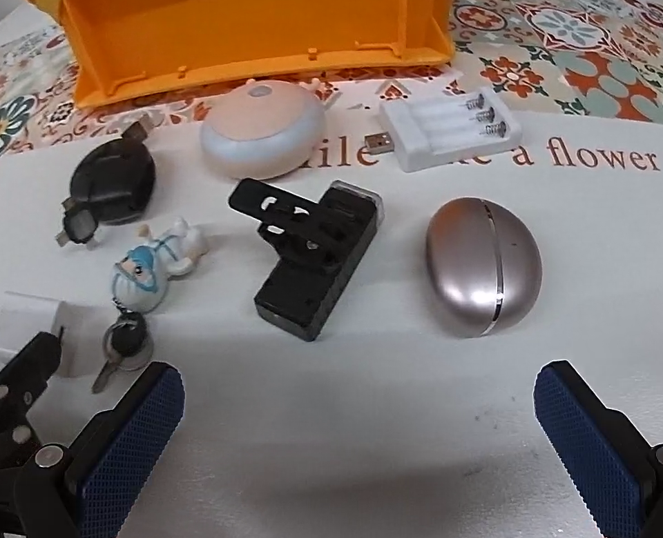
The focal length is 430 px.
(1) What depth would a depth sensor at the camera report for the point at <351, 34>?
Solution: about 26 cm
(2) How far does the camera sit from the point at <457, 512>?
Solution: about 14 cm
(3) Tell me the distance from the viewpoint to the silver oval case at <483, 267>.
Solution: about 16 cm
